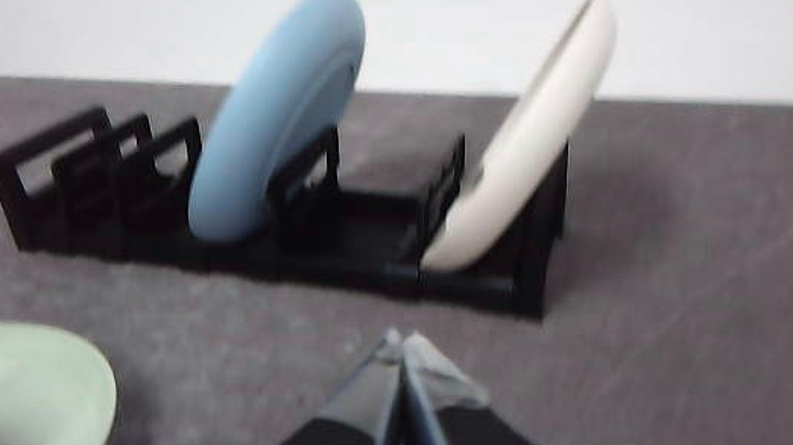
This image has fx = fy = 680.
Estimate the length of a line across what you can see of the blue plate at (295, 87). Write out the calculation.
Real size ≈ 17.8 cm
Edge pixels: (193, 231), (358, 4)
Size in the image = √((358 - 193)² + (231 - 4)²) = 281 px
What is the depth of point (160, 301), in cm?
45.5
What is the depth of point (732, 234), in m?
0.49
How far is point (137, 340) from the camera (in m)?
0.42
